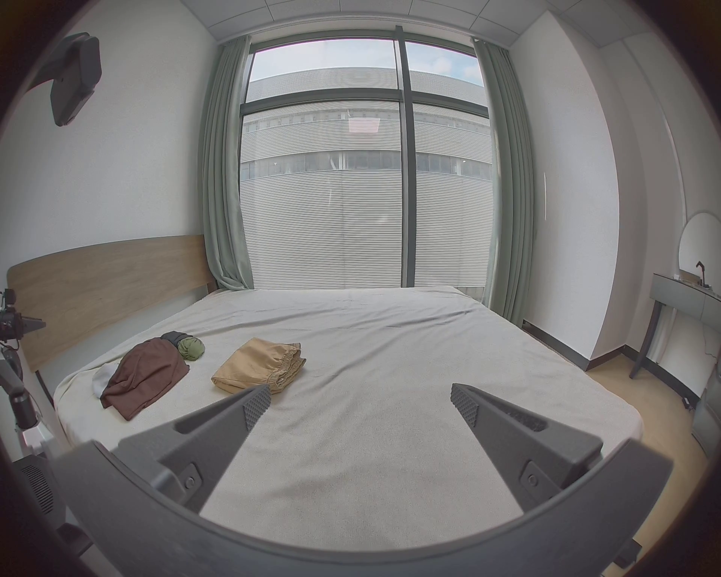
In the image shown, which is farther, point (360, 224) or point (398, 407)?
point (360, 224)

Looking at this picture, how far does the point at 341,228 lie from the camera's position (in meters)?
1.504

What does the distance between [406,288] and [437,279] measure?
28.5 centimetres

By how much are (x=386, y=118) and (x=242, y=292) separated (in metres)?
1.839

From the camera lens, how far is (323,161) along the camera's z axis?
1.374 m

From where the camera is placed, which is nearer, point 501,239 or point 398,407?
point 398,407

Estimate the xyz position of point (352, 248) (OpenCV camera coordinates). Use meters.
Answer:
(-0.058, -0.321, 1.542)

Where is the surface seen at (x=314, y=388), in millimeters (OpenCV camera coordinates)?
(-120, 268, 483)

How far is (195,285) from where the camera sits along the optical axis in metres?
1.182

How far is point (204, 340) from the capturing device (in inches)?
27.02

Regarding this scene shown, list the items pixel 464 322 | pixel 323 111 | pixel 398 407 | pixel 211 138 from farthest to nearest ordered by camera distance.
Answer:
pixel 323 111, pixel 211 138, pixel 464 322, pixel 398 407

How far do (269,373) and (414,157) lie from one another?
1.589 metres

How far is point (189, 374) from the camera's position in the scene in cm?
48.1

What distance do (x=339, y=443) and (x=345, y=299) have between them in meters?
0.940

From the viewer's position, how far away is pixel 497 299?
141.4cm

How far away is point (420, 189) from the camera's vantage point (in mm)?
1343

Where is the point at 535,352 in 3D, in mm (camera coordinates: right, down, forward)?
(657, 237, 552)

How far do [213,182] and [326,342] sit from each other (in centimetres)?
149.7

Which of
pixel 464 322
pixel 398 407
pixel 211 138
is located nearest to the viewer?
pixel 398 407

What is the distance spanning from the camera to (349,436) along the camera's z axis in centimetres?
34.3

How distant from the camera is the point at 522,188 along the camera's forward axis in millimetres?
1175

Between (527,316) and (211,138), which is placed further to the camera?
(527,316)

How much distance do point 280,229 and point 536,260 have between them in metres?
2.135
